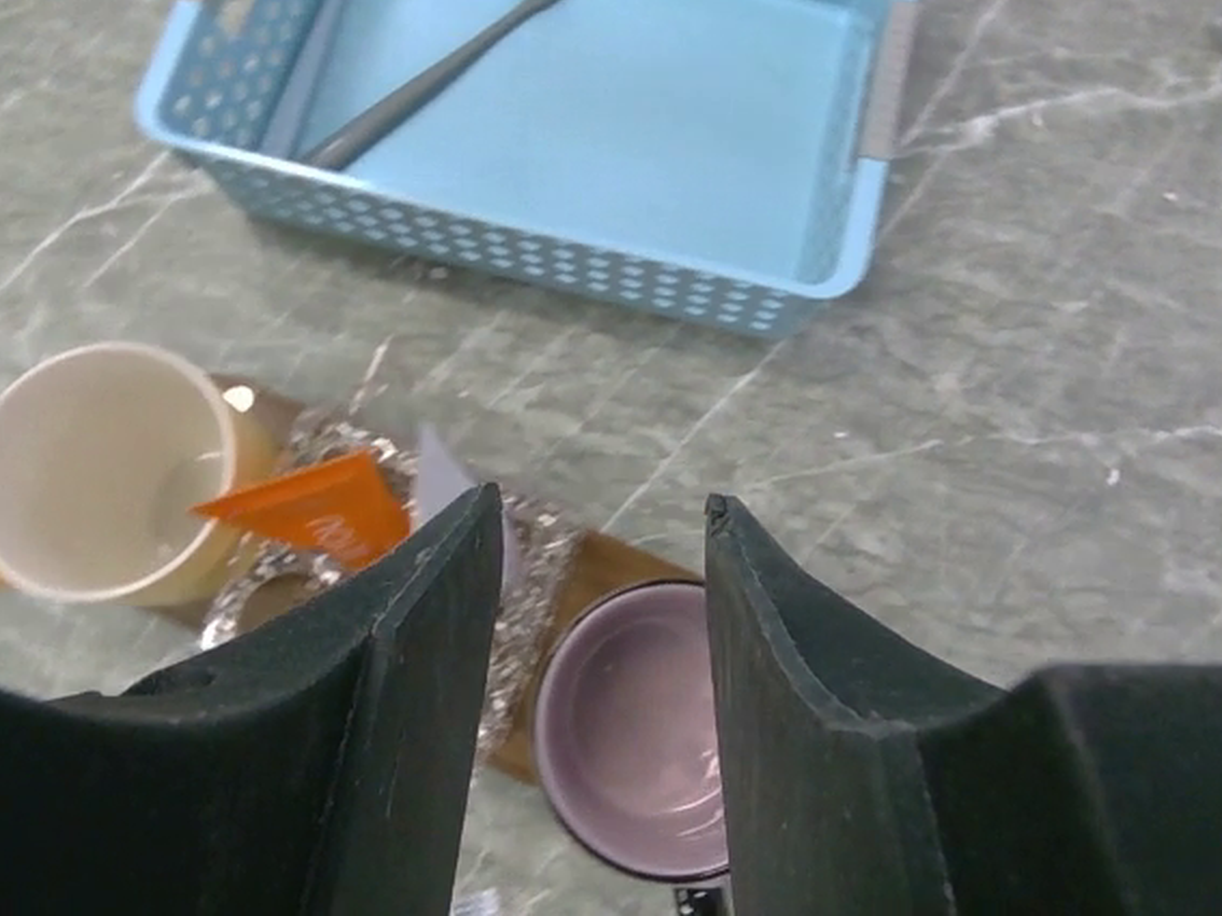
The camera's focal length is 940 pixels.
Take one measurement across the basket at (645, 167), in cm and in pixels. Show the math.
Physical size ≈ 29.8 cm
Edge pixels: (177, 2), (896, 120)
Size in the image = sqrt((896 - 177)^2 + (120 - 2)^2) = 729 px
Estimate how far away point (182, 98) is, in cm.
38.1
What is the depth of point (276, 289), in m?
0.438
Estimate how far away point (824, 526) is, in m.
0.420
